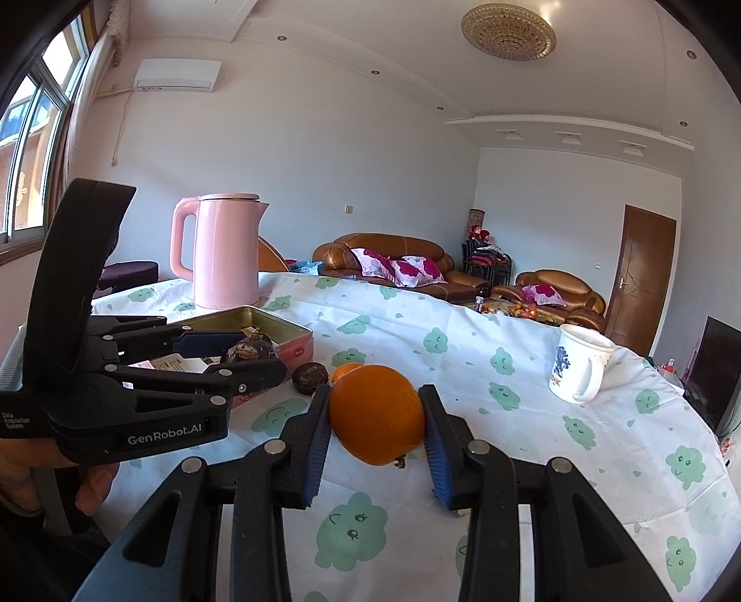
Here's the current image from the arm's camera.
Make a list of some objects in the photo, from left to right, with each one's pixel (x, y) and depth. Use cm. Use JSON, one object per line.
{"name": "pink electric kettle", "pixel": [224, 275], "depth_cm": 46.4}
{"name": "dark brown round fruit", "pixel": [248, 348], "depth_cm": 17.0}
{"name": "dark brown round fruit", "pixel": [307, 378], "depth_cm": 29.4}
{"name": "brown leather sofa", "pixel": [337, 257], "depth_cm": 267.3}
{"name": "pink and white pillow", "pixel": [373, 264], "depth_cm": 260.5}
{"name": "pink and white pillow", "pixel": [406, 275], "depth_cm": 282.0}
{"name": "pink and white pillow", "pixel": [426, 266], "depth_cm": 317.6}
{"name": "pink and white pillow", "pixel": [541, 294], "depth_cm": 299.5}
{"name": "white floral mug", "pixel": [583, 354], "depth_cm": 30.5}
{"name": "brown leather sofa", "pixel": [585, 307], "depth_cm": 282.6}

